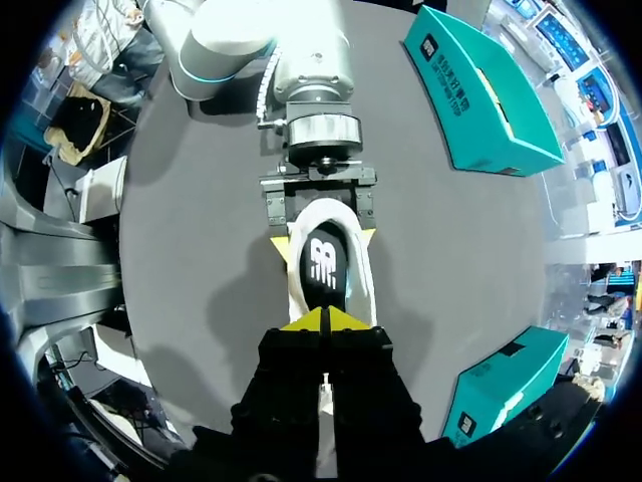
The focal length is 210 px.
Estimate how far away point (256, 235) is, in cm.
27.9
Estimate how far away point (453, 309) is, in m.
0.30
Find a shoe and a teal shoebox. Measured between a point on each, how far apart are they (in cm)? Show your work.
Shoe: at (328, 261), depth ≈ 24.5 cm
Teal shoebox: at (489, 130), depth ≈ 22.1 cm
Difference across the image ≈ 30.3 cm
Depth difference = 24.5 − 22.1 = 2.4 cm
Straight-line distance = √(difference across the image² + depth difference²) = √(30.3² + 2.4²) = 30.4 cm
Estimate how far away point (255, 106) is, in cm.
29.7
